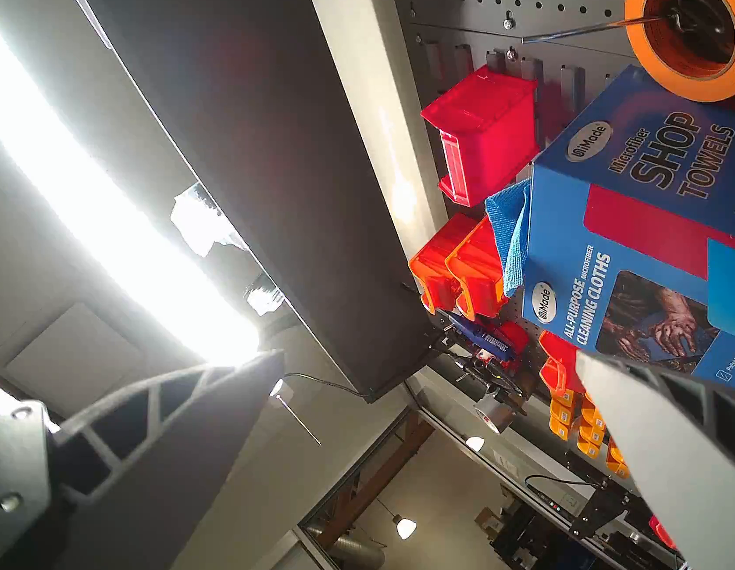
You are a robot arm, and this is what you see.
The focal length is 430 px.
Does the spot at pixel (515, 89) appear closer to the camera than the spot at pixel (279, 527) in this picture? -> yes
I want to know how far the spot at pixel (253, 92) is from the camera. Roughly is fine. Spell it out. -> six hundred forty-six millimetres
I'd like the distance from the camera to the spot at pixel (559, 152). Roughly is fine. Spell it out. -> two hundred sixty-six millimetres
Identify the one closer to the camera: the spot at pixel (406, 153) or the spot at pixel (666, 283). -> the spot at pixel (666, 283)
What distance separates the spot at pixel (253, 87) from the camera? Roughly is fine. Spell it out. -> six hundred forty-two millimetres
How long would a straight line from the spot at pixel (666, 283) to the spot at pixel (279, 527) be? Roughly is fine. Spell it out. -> two thousand eight hundred ninety-six millimetres
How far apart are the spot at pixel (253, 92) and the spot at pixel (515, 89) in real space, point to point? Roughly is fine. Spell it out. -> four hundred ten millimetres
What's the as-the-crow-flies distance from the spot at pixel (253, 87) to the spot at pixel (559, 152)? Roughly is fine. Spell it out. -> five hundred thirty-one millimetres
